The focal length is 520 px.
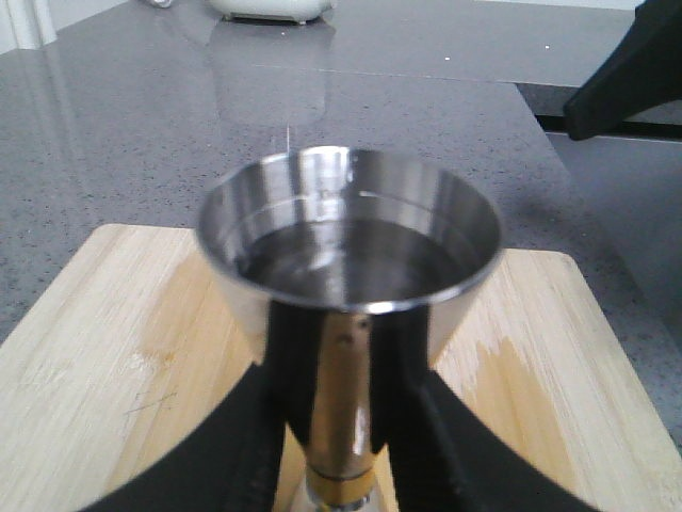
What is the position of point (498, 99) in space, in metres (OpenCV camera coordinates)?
(0.180, -0.155, 0.607)

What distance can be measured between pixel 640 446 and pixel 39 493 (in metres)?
0.215

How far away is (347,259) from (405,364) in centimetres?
3.3

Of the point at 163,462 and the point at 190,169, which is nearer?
the point at 163,462

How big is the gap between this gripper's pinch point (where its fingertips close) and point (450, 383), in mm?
121

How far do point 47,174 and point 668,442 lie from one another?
1.361 feet

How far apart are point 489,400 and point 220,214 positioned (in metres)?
0.168

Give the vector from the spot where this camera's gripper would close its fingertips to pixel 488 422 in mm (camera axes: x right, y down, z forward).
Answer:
(58, 41, 92)

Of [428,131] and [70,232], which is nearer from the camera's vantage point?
[70,232]

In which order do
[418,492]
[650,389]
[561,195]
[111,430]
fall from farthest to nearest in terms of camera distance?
[561,195]
[650,389]
[111,430]
[418,492]

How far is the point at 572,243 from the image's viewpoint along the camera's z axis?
13.94 inches

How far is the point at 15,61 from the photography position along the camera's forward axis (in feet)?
2.043

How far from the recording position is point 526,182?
428mm

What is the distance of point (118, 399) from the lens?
20.7 cm

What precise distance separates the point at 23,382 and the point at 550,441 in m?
0.207

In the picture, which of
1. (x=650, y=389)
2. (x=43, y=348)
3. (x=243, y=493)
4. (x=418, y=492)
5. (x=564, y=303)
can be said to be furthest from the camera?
(x=564, y=303)

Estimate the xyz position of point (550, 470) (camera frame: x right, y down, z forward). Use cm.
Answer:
(7.5, 8.5, 19.2)

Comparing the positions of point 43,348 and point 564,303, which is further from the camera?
point 564,303

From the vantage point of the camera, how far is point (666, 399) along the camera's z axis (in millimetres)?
246

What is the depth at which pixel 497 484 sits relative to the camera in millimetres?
67

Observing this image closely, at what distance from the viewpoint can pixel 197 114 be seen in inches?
20.36

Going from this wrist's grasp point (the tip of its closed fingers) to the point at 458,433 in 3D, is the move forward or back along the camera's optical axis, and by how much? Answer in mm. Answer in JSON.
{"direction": "back", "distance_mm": 36}

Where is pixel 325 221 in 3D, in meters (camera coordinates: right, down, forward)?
(-0.003, -0.003, 0.104)

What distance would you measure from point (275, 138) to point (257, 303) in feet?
1.396

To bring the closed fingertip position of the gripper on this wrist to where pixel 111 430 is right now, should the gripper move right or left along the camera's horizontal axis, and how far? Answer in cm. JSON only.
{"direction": "left", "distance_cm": 8.4}

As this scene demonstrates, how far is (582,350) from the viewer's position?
0.804 feet

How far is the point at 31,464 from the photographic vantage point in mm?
182
